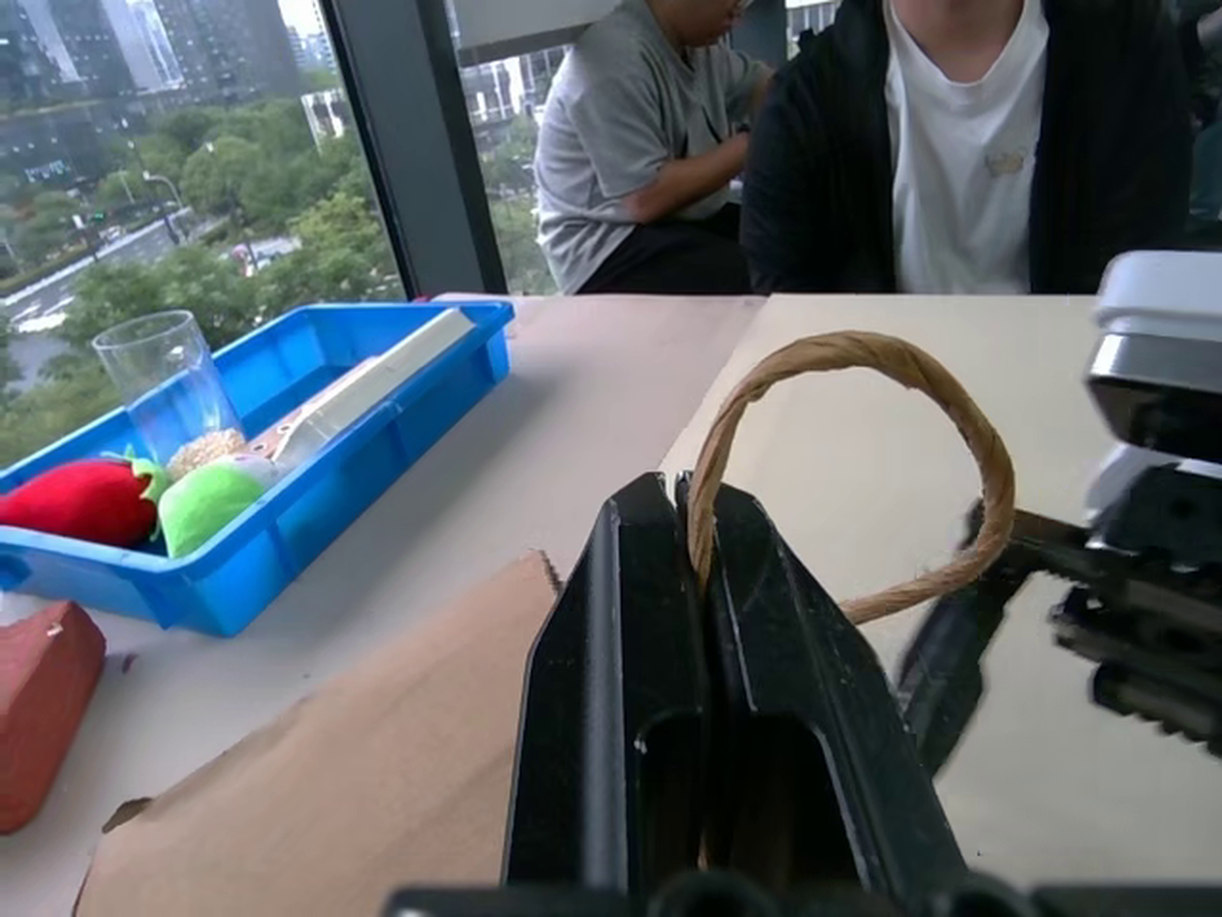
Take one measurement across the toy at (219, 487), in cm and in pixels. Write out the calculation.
Physical span ≈ 6.3 cm
Endpoints: (164, 534), (256, 457)
Apparent span = √((256 − 164)² + (534 − 457)²) = 120 px
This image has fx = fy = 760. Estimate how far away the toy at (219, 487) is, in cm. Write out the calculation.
Depth = focal length × physical span / apparent span = 760 × 6.3 / 120 = 39.9 cm
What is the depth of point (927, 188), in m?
0.852
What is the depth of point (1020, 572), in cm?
16.7
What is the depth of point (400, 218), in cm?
123.1
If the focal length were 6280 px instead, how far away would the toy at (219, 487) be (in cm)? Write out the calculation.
Depth = focal length × physical span / apparent span = 6280 × 6.3 / 120 = 329.7 cm
